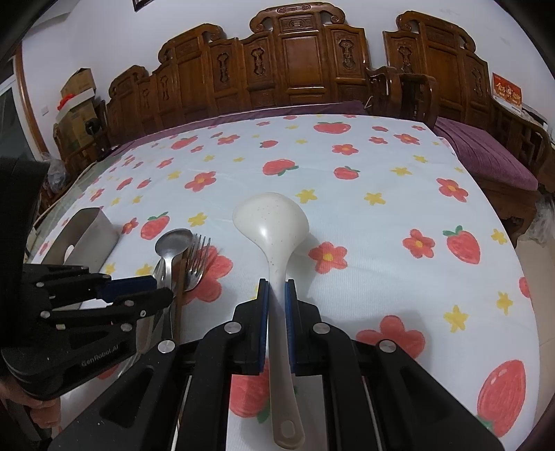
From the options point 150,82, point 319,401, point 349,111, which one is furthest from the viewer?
point 150,82

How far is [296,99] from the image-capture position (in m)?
0.974

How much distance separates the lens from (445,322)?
4.70 inches

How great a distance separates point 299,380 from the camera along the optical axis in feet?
0.390

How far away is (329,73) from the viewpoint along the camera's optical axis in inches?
33.33

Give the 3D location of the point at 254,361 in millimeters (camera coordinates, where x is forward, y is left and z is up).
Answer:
(66, 8, -45)

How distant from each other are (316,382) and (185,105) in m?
1.519

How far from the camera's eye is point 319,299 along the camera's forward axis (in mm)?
160

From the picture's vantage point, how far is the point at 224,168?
1.107 feet

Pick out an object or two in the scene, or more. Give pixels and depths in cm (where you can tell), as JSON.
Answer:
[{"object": "white ladle", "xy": [270, 222], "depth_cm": 14.1}, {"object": "purple-cushioned bench", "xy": [485, 156]}]

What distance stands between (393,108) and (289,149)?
386 mm

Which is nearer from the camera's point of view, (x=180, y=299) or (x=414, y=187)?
(x=180, y=299)

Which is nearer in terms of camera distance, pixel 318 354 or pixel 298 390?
pixel 318 354

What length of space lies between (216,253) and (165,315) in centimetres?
8.2

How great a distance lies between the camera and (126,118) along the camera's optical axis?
126.8cm

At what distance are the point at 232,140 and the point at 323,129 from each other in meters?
0.193

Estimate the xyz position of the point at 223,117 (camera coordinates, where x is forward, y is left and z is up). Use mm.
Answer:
(1031, 292, 644)

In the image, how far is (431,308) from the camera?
13.1 centimetres
